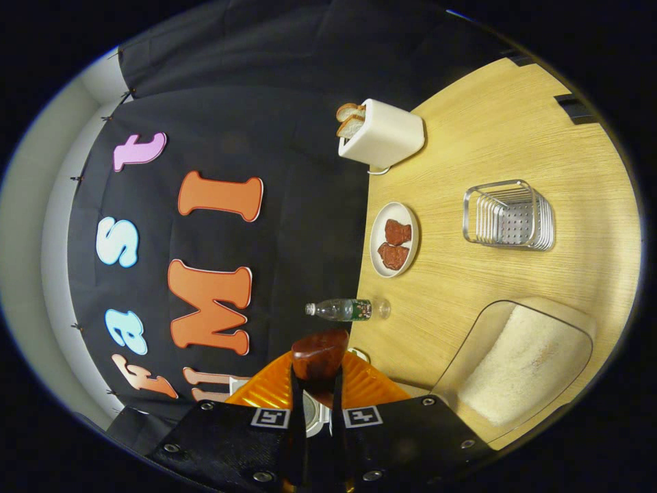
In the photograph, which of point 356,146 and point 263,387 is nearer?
point 263,387

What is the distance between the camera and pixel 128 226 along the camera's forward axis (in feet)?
1.685

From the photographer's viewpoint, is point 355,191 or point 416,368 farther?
point 355,191

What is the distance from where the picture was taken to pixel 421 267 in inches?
16.94

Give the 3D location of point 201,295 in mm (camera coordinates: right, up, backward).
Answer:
(-407, -179, -604)

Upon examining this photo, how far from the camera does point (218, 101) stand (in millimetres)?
583

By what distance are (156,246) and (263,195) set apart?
0.411 meters

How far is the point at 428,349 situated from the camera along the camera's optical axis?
366 mm

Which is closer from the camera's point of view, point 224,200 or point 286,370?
point 286,370

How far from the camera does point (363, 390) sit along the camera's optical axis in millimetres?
76

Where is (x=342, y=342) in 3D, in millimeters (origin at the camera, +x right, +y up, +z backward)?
(7, -49, -90)

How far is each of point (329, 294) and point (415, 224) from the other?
418 millimetres

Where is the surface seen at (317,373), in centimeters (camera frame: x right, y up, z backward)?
(-0.4, -6.6, -8.5)

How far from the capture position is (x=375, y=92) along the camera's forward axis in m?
0.602

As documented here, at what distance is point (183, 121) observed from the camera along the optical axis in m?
0.556

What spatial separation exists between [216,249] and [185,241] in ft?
0.374

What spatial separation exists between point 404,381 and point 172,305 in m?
0.737

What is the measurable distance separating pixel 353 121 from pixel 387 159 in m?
0.148

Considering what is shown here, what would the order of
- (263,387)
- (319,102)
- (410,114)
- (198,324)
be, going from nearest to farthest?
(263,387) → (410,114) → (198,324) → (319,102)

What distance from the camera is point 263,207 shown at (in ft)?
2.158

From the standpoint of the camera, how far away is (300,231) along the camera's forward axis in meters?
0.694

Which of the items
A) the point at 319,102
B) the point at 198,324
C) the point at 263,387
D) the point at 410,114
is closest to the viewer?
the point at 263,387

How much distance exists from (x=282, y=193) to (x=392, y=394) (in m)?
0.680
